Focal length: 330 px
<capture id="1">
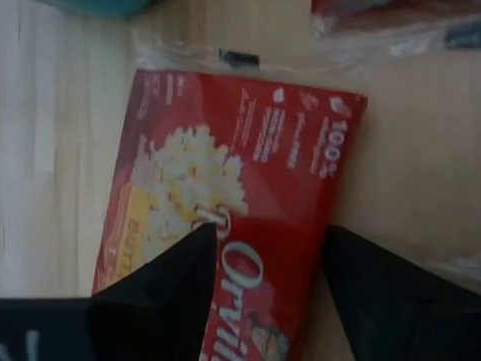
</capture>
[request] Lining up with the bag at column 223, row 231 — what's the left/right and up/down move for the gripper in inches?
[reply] left 0.7 inches, up 0.2 inches
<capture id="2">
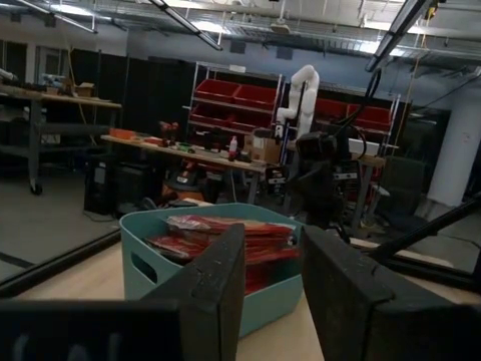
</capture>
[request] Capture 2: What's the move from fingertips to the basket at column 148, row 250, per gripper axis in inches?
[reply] left 4.4 inches, down 4.9 inches, forward 7.7 inches
